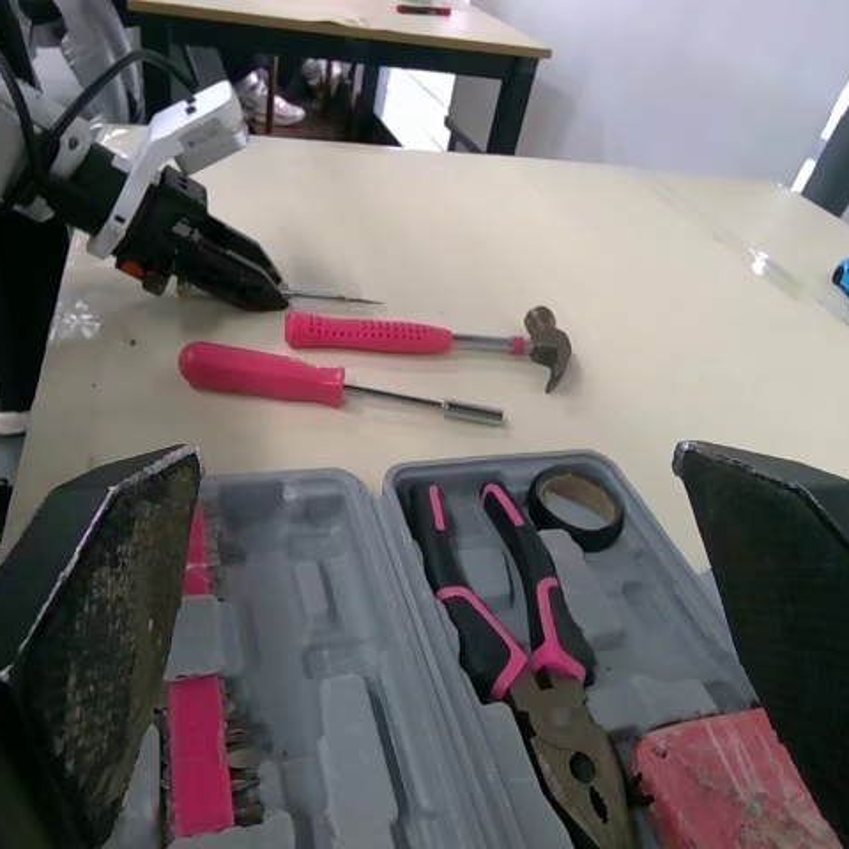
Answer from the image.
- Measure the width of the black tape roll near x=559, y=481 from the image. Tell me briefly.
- My estimate is 4.3 cm.
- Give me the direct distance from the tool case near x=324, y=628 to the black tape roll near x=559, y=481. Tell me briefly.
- Around 13.9 cm, point to point.
